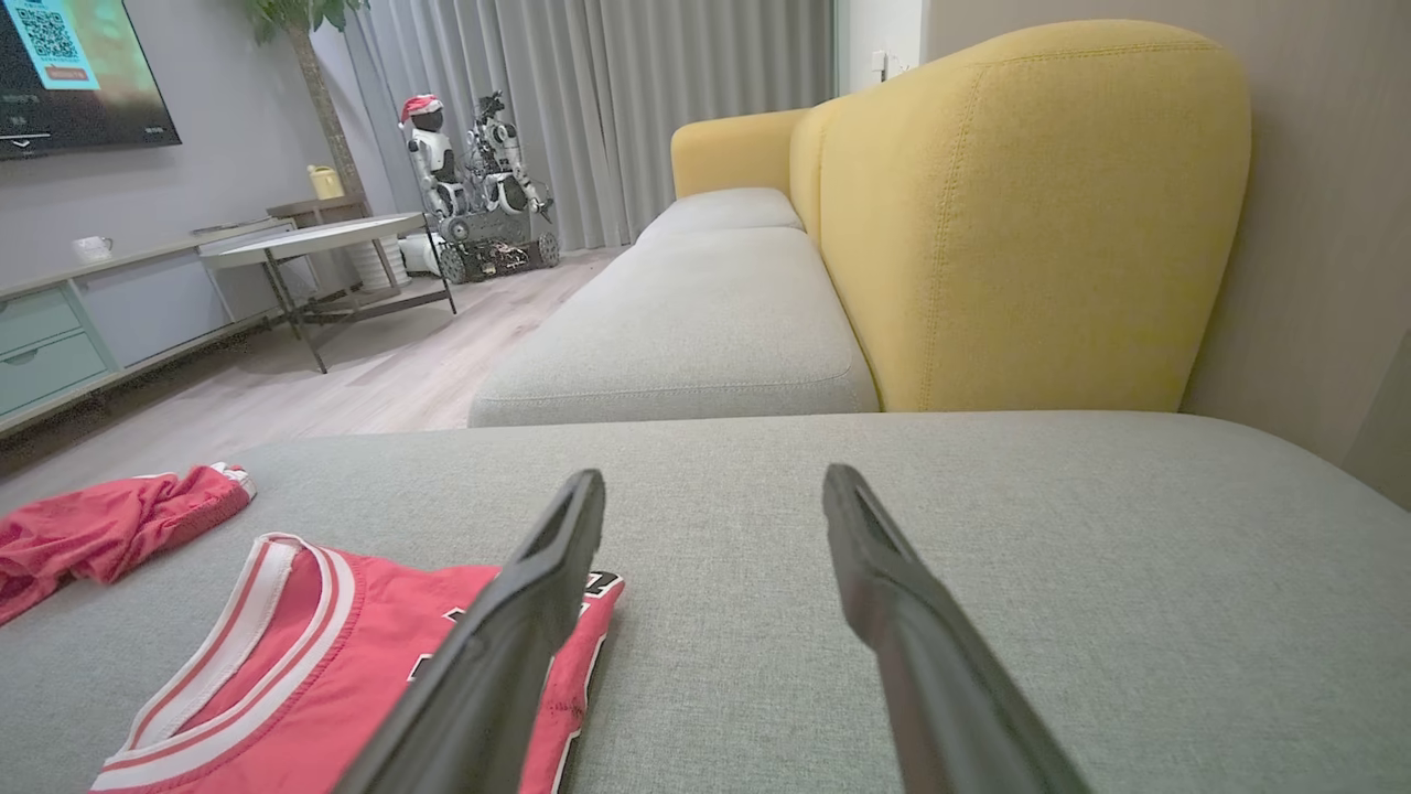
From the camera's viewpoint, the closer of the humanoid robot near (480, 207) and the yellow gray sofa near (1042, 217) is the yellow gray sofa.
